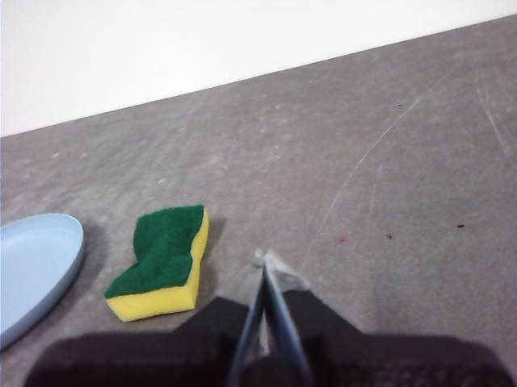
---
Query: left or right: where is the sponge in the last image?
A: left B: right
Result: A
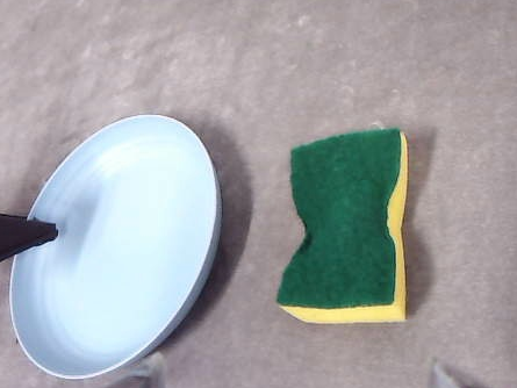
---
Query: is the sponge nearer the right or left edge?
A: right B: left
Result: A
